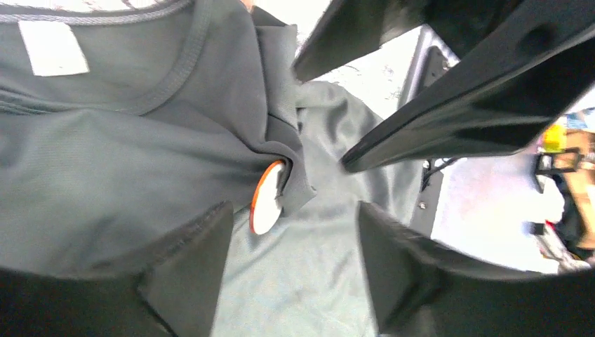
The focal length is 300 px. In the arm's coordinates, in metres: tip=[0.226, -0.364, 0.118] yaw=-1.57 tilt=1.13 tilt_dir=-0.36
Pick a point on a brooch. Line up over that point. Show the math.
Brooch: pixel (266, 198)
Spot straight below the gripper: (269, 210)
Offset right in the image ≈ -0.004 m
Offset up in the image ≈ 0.006 m
Image right, in the arm's axes = (cos(yaw), sin(yaw)) = (cos(-1.57), sin(-1.57)) = (0.001, -1.000)
Image up, in the arm's axes = (-sin(yaw), cos(yaw)) = (1.000, 0.001)
Move = offset right × image right + offset up × image up = -0.004 × (0.001, -1.000) + 0.006 × (1.000, 0.001) = (0.006, 0.004) m
Goal = tip + move = (0.226, -0.364) + (0.006, 0.004) = (0.232, -0.360) m
Length of the move = √(0.006² + 0.004²) = 0.007 m
Lined up to begin with (within 0.02 m)? 0.007 < 0.02, so yes
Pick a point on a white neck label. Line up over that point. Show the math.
White neck label: pixel (52, 48)
Spot straight below the gripper: (269, 210)
Offset right in the image ≈ -0.106 m
Offset up in the image ≈ 0.094 m
Image right, in the arm's axes = (cos(yaw), sin(yaw)) = (cos(-1.57), sin(-1.57)) = (0.001, -1.000)
Image up, in the arm's axes = (-sin(yaw), cos(yaw)) = (1.000, 0.001)
Move = offset right × image right + offset up × image up = -0.106 × (0.001, -1.000) + 0.094 × (1.000, 0.001) = (0.094, 0.106) m
Goal = tip + move = (0.226, -0.364) + (0.094, 0.106) = (0.320, -0.258) m
Length of the move = √(0.094² + 0.106²) = 0.142 m
Lined up to begin with (within 0.02 m)? 0.142 ≥ 0.02, so no
